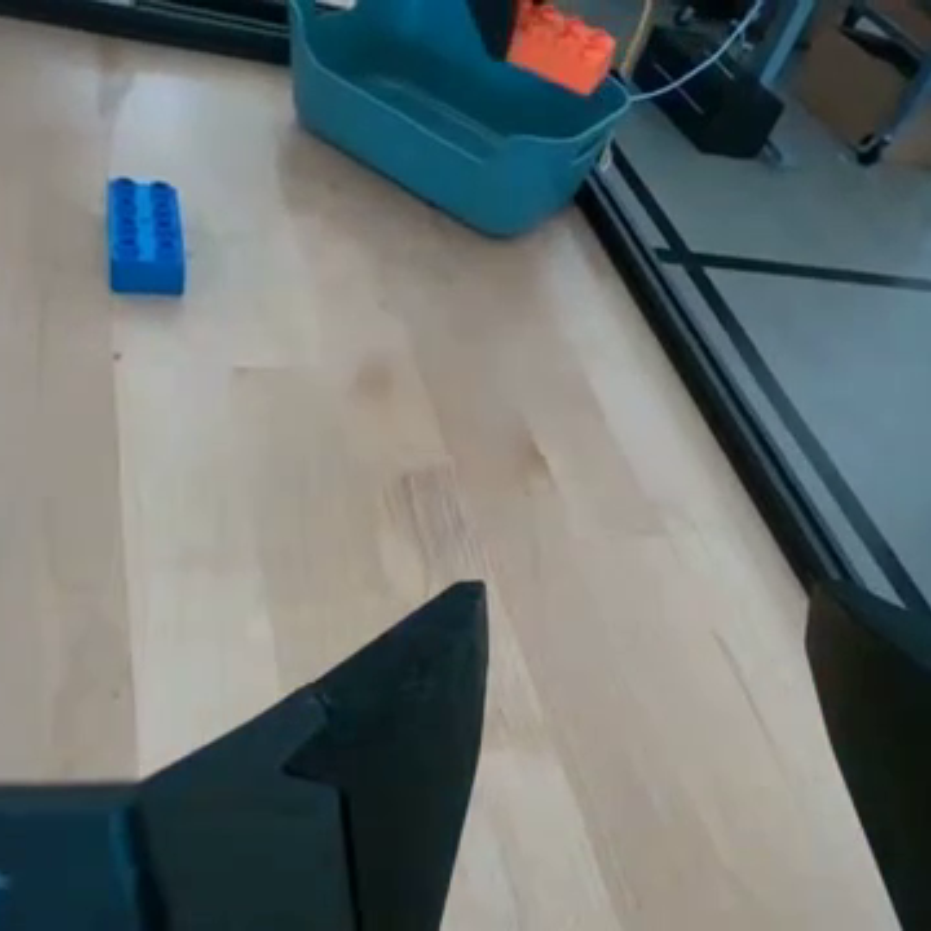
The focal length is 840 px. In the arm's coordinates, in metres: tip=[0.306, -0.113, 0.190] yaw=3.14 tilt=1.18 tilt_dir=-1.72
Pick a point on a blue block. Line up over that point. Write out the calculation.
Blue block: pixel (140, 205)
Where the gripper would land: below the picture
Gap right in the picture: about -0.172 m
Gap up in the picture: about 0.309 m
Picture right, in the arm's axes = (cos(yaw), sin(yaw)) = (cos(3.14), sin(3.14)) = (-1.000, 0.002)
Picture up, in the arm's axes = (-sin(yaw), cos(yaw)) = (-0.002, -1.000)
Move = gap right * picture right + gap up * picture up = -0.172 * (-1.000, 0.002) + 0.309 * (-0.002, -1.000) = (0.171, -0.309) m
Target = tip + move = (0.306, -0.113) + (0.171, -0.309) = (0.477, -0.422) m
Distance to move = sqrt(0.171^2 + (-0.309)^2) = 0.353 m
Already lined up (within 0.02 m)? 0.353 >= 0.02, so no
